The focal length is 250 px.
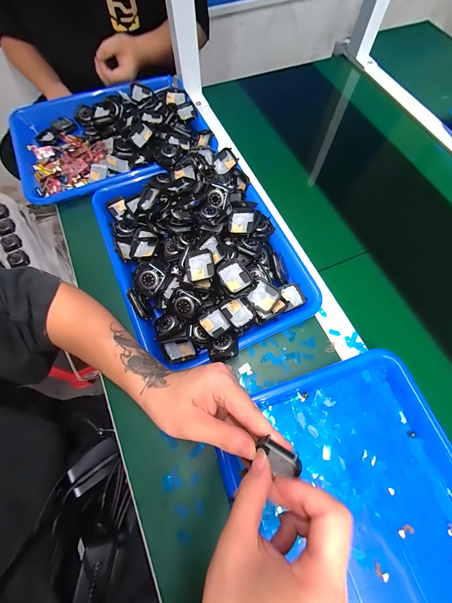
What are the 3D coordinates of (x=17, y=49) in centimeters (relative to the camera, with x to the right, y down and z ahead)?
(-55.7, -67.9, 69.8)

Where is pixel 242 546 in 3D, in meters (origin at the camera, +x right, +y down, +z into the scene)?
(0.011, 0.156, 0.162)

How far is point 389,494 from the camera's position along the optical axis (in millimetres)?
279

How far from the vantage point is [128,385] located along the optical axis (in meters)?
0.253

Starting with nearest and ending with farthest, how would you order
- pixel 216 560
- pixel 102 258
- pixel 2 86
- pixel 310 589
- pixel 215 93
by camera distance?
pixel 310 589 < pixel 216 560 < pixel 102 258 < pixel 215 93 < pixel 2 86

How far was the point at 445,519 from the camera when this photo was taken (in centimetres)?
27.1

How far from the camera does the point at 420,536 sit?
0.266 meters

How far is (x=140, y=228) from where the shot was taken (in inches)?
15.25

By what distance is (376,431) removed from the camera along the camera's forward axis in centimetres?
30.2

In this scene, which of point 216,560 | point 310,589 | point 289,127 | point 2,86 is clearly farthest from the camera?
point 2,86

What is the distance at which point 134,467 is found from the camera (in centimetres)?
31.2

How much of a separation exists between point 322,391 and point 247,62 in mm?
1459

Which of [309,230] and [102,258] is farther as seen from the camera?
[309,230]

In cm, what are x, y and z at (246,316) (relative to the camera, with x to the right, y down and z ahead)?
(2.9, 2.0, 33.0)

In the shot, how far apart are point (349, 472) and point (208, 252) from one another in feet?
1.030

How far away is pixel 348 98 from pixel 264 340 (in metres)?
0.742

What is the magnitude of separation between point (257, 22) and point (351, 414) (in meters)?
1.370

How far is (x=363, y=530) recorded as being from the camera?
0.269 meters

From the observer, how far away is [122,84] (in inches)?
20.80

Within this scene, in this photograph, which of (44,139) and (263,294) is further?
(44,139)

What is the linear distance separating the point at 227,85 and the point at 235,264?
1.652 feet

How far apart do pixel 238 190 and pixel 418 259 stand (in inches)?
33.75

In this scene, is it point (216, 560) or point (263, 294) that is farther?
point (263, 294)
